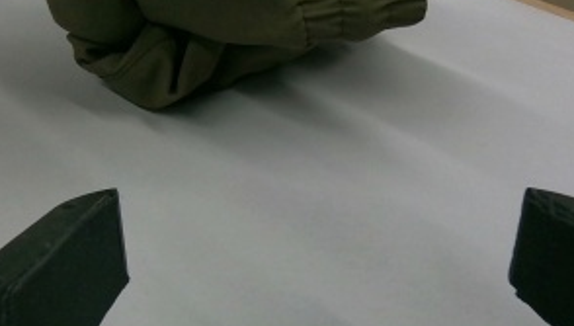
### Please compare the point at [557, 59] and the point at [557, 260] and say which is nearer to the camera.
point at [557, 260]

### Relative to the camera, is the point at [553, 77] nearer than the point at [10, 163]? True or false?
False

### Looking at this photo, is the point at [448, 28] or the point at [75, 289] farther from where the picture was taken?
point at [448, 28]

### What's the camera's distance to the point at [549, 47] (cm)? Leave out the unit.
30.2

